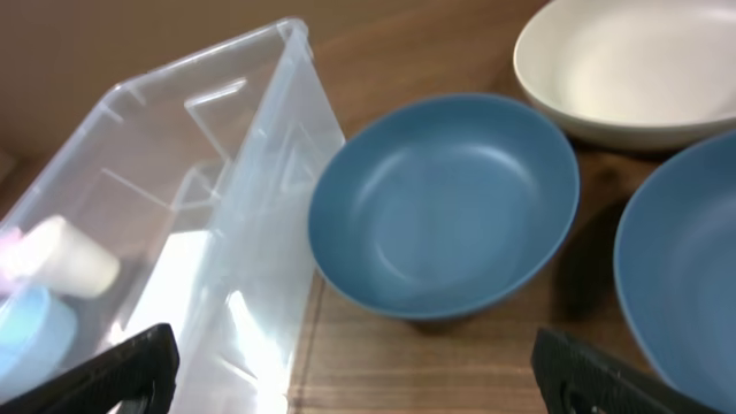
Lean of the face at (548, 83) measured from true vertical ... 40 deg
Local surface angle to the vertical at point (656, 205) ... 27 deg
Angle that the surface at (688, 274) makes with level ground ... 12 deg
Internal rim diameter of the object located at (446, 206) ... 19.3 centimetres
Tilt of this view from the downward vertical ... 43 deg
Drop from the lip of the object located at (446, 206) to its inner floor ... 4.5 centimetres
